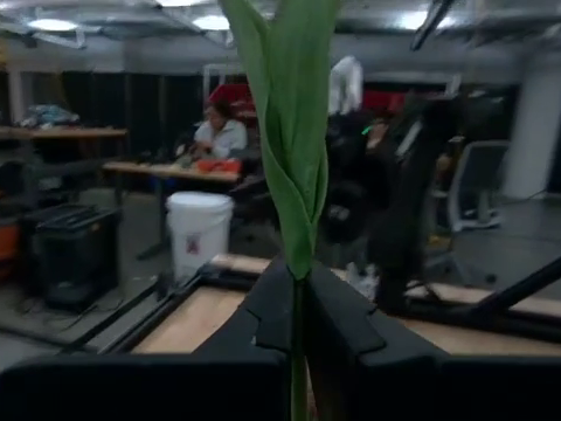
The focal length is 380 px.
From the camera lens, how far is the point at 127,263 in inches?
118.90

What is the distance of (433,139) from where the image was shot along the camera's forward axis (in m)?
0.640

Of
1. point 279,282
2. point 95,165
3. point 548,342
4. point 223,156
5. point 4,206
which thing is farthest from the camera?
point 95,165

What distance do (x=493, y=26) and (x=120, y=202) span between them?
4691 mm

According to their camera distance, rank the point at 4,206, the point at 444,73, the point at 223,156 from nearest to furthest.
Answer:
the point at 4,206
the point at 223,156
the point at 444,73

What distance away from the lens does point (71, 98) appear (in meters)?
4.701

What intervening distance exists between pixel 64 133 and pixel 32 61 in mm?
2219

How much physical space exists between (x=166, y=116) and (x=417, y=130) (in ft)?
14.866

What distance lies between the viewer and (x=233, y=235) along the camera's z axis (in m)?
3.689

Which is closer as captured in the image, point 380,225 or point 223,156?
point 380,225

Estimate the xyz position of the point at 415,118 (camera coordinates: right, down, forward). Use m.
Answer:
(0.214, -0.146, 0.610)

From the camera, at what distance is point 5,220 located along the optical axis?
2.438 m

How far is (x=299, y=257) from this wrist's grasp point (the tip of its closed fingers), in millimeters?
14

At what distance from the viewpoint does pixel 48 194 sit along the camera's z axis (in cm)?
346.1

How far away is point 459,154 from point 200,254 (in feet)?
6.801

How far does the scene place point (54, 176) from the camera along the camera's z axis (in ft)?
11.077

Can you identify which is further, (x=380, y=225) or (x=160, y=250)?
(x=160, y=250)

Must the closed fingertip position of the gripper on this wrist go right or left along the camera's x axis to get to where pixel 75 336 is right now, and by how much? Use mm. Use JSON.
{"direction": "left", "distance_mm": 1124}

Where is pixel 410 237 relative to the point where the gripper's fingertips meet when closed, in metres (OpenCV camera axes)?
(0.210, 0.026, 0.526)

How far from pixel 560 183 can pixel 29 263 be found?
555.4 centimetres

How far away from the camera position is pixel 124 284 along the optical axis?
2646 mm

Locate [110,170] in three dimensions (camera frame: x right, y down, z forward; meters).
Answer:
(-1.431, -0.338, 3.127)

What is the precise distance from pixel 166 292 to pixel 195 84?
4398 millimetres

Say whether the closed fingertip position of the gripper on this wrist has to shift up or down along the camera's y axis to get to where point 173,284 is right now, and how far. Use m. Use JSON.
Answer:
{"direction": "down", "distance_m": 0.117}

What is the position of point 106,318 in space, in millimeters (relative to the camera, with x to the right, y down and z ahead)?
(-1031, 642, 2195)

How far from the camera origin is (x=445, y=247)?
330.6 cm

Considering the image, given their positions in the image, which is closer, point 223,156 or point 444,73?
point 223,156
